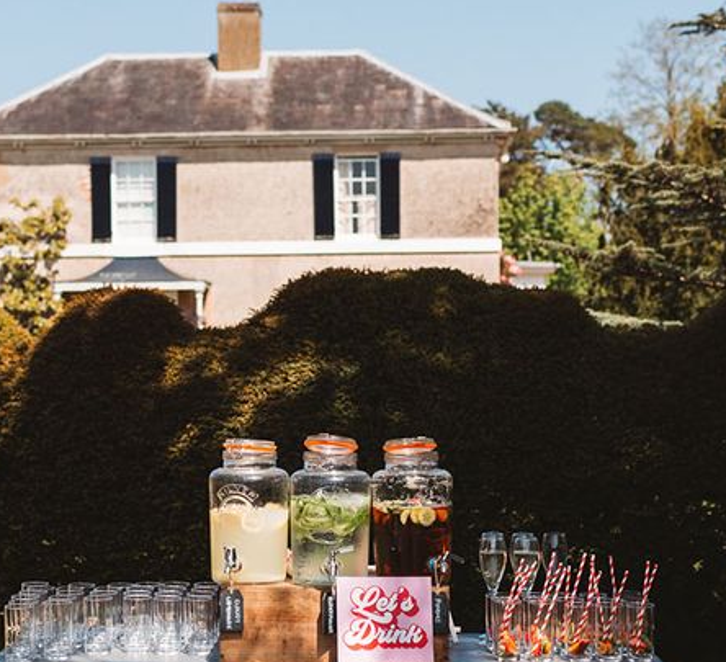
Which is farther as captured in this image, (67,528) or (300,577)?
(67,528)

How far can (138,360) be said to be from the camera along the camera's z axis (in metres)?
9.45

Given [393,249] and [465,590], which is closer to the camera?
[465,590]

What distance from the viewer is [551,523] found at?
904cm

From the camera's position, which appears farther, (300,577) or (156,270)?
(156,270)

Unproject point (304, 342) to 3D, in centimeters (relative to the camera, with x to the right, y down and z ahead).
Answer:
(-39, 8, 929)

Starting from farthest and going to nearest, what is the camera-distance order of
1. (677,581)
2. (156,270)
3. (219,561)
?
(156,270) > (677,581) > (219,561)

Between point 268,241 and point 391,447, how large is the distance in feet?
81.7

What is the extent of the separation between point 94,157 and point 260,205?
3584 mm

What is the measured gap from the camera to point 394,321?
30.2 ft

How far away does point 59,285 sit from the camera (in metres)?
28.4

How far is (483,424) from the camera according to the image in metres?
9.03

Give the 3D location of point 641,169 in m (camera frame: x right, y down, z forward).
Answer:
(4.13, -2.40, 20.70)

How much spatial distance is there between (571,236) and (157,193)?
20.3 meters

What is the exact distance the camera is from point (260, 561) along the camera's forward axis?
14.2 feet

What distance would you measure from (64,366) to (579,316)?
11.5 feet

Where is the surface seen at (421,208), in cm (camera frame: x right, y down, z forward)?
(120, -254, 2893)

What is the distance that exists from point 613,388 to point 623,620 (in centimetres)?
463

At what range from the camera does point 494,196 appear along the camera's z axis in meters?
29.1

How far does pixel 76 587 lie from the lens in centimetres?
472

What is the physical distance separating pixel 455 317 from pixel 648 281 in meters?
13.6

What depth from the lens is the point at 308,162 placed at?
1139 inches

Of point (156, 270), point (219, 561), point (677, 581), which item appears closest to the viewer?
point (219, 561)
